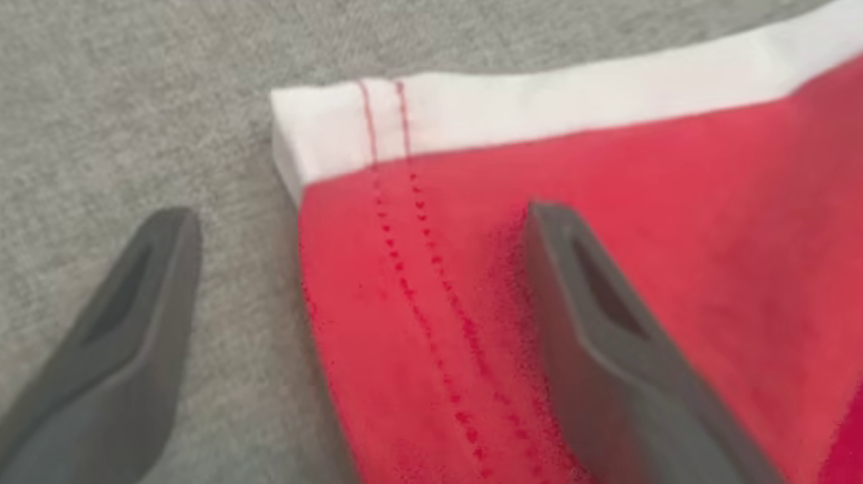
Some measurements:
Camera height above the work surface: 0.103 m
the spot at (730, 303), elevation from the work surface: 0.019 m
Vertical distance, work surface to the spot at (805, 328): 0.025 m
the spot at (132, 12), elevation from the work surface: 0.000 m
